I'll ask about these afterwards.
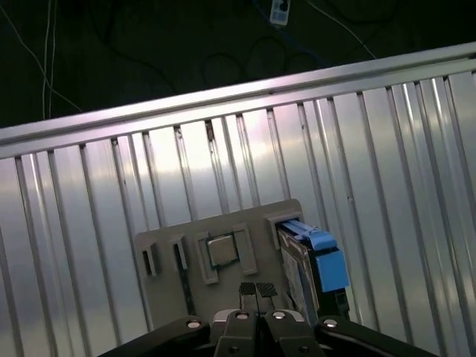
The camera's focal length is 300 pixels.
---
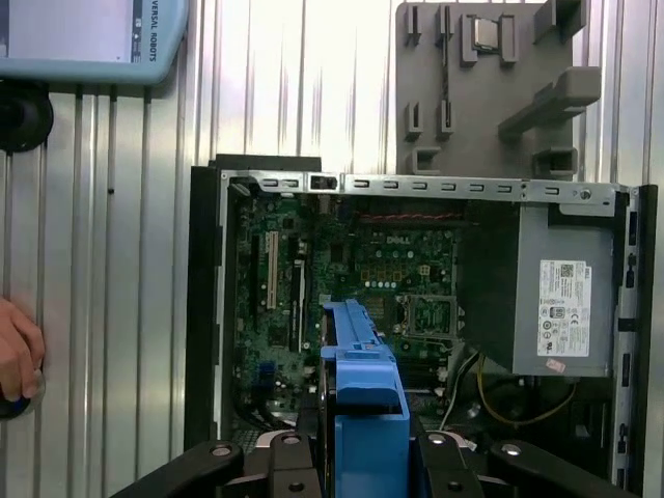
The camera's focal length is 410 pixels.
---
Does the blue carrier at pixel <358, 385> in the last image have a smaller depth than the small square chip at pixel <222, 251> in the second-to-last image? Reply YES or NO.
YES.
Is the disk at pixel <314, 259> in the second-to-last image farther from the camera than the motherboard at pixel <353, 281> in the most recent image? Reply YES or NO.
NO.
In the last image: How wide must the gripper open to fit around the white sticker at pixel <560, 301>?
Approx. 0.042 m.
